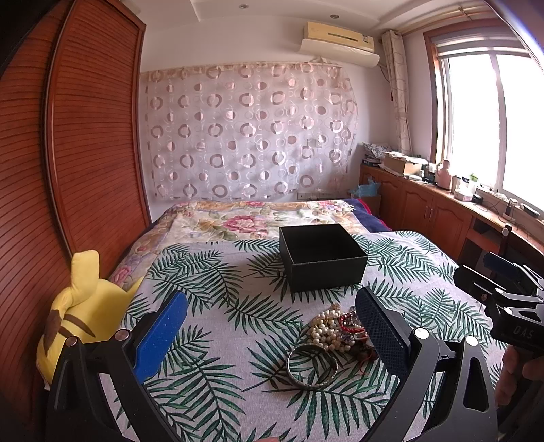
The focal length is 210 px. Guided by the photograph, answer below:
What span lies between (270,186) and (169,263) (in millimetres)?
1875

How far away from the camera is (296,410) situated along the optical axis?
0.153m

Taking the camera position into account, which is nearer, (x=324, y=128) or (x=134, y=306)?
(x=134, y=306)

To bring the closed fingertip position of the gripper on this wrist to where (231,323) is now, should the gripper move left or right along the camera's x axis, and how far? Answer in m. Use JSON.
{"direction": "left", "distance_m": 0.055}

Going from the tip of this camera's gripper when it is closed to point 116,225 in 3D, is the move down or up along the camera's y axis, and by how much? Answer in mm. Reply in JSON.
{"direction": "up", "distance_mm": 64}

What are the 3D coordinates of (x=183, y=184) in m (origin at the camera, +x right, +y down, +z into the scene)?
(-0.927, -0.493, 2.033)

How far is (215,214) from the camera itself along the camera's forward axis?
4.392 feet

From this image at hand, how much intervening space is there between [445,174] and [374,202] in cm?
78.0

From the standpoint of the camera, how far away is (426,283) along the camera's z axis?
310mm

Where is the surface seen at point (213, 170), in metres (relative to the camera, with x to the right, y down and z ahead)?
(-0.593, -0.620, 2.021)

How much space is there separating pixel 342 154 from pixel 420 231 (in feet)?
3.845

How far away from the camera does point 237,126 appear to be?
73.26 inches

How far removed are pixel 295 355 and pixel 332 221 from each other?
1.135m

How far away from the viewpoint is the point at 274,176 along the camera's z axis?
6.999 feet

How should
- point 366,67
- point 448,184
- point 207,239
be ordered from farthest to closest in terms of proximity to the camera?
point 366,67, point 448,184, point 207,239

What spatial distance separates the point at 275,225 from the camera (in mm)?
1214

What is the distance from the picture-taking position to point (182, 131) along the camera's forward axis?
5.881 ft

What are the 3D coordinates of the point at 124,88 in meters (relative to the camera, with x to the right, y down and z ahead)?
(-0.818, -0.797, 0.733)

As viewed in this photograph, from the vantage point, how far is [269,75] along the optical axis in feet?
5.445

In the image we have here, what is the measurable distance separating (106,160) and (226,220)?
0.815m

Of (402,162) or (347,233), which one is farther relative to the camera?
(402,162)

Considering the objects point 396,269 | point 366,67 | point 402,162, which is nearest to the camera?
point 396,269

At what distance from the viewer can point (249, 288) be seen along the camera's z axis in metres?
0.330

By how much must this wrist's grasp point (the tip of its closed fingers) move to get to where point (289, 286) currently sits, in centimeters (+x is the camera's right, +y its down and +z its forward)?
(2.9, 5.5, 20.3)

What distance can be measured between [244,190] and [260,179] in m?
0.202

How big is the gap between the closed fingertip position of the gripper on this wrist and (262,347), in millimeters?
147

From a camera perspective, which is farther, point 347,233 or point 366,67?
point 366,67
